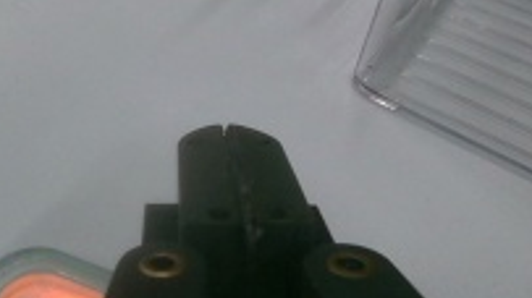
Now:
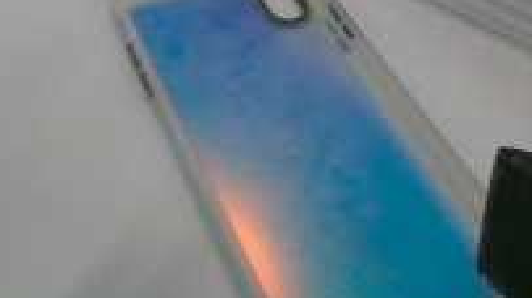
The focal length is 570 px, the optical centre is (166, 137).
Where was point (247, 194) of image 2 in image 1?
out of view
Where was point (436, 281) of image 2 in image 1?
out of view
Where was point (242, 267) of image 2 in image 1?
out of view
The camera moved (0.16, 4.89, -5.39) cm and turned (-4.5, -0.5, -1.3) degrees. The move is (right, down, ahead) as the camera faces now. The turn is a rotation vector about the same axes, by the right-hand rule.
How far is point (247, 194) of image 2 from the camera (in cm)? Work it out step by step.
In image 1: out of view, so can't triangulate
Depth by eye ≈ 15.7 cm
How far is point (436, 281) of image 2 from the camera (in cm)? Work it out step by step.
In image 1: out of view, so can't triangulate
Depth by eye ≈ 14.6 cm
